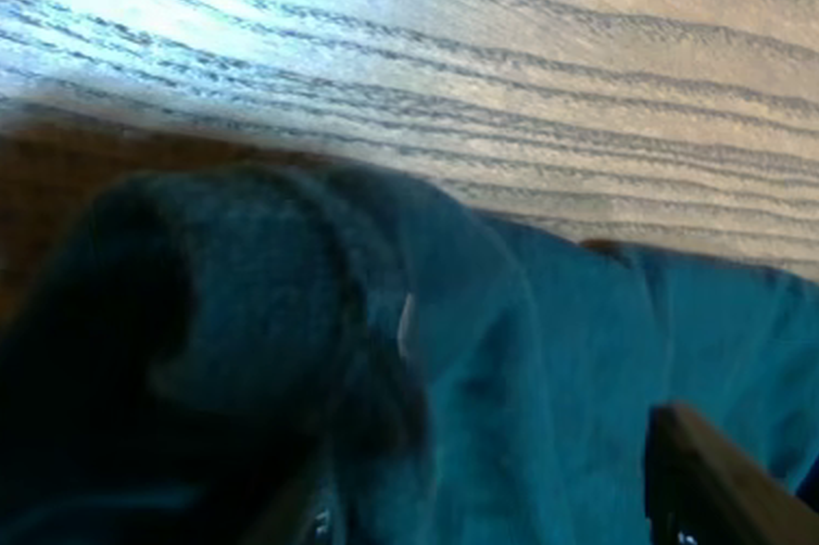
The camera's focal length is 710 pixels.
<question>What lateral offset separates the dark garment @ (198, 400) from the gripper's fingertips?</question>
<answer>left 42 millimetres</answer>
